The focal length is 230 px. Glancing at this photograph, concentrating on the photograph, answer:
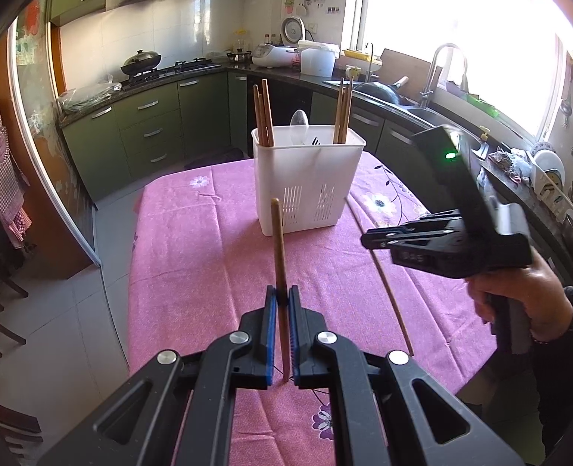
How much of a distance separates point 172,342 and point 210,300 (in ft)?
0.254

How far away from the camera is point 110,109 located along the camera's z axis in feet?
3.251

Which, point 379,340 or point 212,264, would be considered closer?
point 379,340

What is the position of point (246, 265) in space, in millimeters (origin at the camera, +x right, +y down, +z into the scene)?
(-57, 46, 324)

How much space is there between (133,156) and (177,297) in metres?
1.579

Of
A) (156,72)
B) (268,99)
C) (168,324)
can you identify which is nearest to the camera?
(268,99)

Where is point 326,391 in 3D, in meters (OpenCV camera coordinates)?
(0.046, 0.180, 0.214)

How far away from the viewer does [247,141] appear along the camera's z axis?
165.8 centimetres

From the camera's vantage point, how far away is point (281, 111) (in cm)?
119.5

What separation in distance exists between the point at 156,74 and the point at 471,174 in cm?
192.0

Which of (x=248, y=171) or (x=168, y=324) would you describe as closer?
(x=168, y=324)

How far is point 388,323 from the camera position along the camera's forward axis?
0.897 feet

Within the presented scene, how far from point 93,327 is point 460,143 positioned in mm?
1424

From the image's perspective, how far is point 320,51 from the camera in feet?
3.159

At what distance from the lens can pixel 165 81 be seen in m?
1.133

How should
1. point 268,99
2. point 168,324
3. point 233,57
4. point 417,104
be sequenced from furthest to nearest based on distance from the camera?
point 233,57 → point 417,104 → point 168,324 → point 268,99

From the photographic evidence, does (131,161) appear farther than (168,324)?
Yes

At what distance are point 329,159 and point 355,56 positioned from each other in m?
1.421

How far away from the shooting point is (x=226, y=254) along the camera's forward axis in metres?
0.334

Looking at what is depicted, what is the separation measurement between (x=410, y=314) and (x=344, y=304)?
0.341 feet

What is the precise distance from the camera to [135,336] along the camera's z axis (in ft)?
0.758

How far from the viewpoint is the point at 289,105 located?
112.2cm

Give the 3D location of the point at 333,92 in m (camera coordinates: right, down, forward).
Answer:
(0.209, -0.618, 0.859)
